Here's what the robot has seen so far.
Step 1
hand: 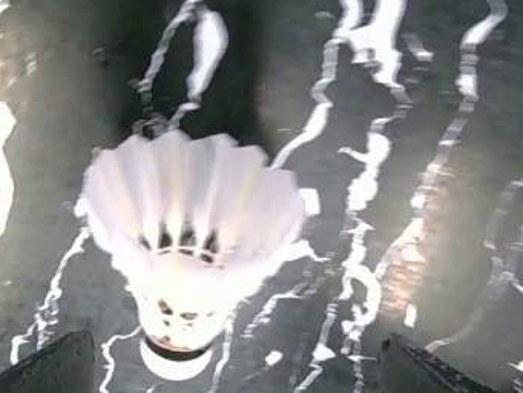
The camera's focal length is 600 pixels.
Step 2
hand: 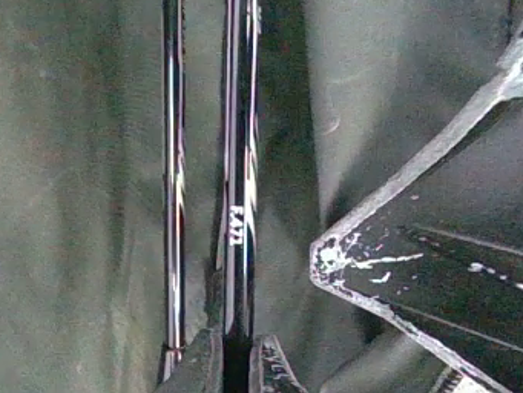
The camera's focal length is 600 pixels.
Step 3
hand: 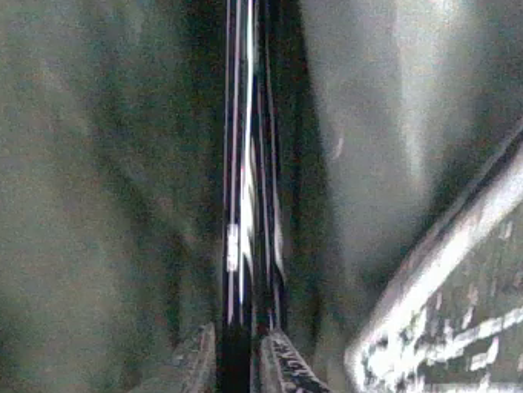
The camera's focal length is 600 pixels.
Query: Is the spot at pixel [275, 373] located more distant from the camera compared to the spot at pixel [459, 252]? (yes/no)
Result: Yes.
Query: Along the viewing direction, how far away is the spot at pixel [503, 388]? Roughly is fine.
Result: 10 cm.
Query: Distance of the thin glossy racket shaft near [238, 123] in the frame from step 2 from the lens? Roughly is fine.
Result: 13 cm.
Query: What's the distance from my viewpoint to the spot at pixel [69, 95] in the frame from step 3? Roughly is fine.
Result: Depth: 19 cm.
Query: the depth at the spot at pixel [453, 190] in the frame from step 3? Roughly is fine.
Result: Estimated at 11 cm.
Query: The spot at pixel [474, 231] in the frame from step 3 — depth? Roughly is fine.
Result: 8 cm or so.
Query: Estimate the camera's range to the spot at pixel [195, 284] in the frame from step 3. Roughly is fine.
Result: Approximately 21 cm.
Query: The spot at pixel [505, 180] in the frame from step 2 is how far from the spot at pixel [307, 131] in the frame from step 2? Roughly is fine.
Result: Looks like 11 cm.
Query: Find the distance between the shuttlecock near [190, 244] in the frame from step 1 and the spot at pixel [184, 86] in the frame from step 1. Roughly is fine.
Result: Straight line: 5 cm.
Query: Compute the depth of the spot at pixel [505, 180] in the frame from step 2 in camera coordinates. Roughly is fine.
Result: Roughly 11 cm.
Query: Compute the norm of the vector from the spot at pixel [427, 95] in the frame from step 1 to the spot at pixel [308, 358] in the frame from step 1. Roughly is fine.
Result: Close to 11 cm.
